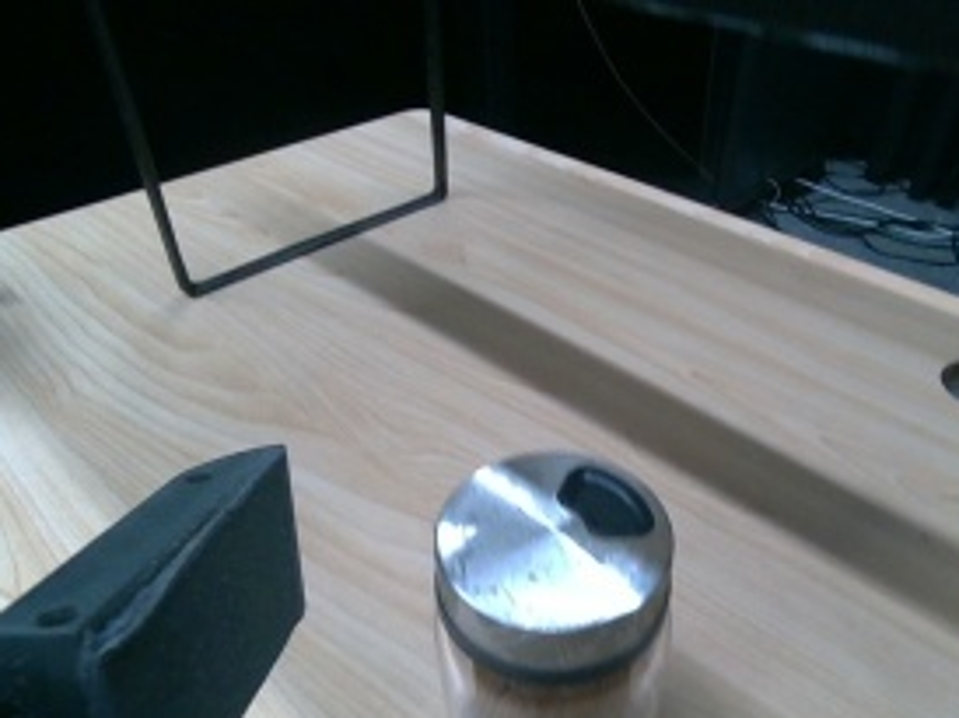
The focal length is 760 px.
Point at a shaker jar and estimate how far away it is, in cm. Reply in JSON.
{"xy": [551, 527], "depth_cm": 16.4}
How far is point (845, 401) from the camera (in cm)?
37.3
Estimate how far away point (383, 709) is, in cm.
24.1
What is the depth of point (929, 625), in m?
0.272
